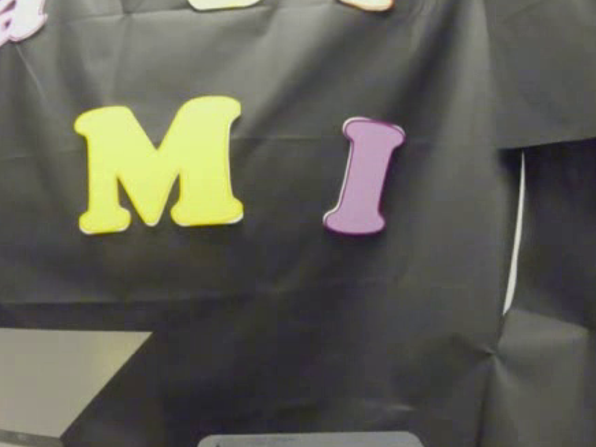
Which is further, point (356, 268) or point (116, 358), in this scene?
point (356, 268)

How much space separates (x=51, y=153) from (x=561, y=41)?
1.043m

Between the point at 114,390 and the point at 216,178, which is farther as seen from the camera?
the point at 216,178

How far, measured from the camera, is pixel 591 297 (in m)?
0.662

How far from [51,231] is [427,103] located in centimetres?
88.5

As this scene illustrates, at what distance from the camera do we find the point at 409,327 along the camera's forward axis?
0.980 meters

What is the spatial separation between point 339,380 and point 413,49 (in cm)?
91.3

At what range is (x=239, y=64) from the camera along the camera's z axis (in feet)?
2.896

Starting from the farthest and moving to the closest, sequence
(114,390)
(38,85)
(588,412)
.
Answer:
(38,85) > (588,412) > (114,390)

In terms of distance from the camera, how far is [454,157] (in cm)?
93.1

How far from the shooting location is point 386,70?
922 mm

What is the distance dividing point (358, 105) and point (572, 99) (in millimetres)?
443

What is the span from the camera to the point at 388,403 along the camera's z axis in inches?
38.86

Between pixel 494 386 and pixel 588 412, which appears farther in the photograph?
pixel 494 386

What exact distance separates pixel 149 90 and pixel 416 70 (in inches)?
22.71

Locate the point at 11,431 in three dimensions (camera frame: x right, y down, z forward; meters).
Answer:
(-0.260, 0.188, 0.282)

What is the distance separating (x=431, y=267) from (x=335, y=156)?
354 mm

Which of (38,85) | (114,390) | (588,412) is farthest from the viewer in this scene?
(38,85)

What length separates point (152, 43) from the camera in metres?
0.856

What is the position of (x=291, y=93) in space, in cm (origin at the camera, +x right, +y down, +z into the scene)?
(-1.7, -31.9, 90.0)

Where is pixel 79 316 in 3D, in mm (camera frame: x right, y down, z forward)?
(-496, 215, 886)

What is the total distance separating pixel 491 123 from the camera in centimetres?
89.7

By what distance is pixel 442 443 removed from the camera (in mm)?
899
